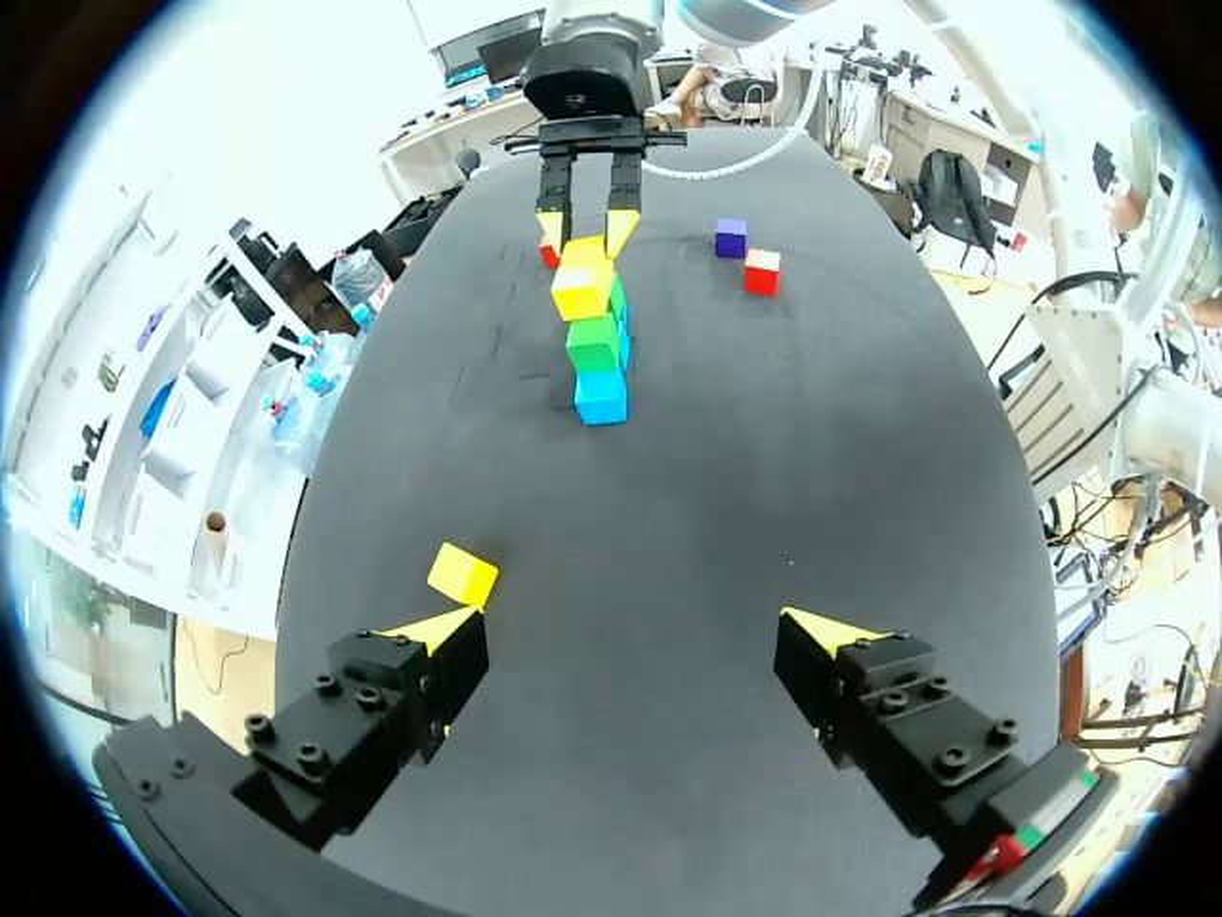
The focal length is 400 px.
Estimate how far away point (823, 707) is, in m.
0.071
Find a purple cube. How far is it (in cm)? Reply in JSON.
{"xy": [732, 230], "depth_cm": 33.6}
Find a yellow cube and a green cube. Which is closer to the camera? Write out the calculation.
Yellow cube: pixel (464, 577), depth ≈ 22.8 cm
Green cube: pixel (592, 344), depth ≈ 25.3 cm
Comparison: 22.8 < 25.3
Closer to the camera: yellow cube
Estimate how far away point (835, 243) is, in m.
0.354
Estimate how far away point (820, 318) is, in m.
0.308
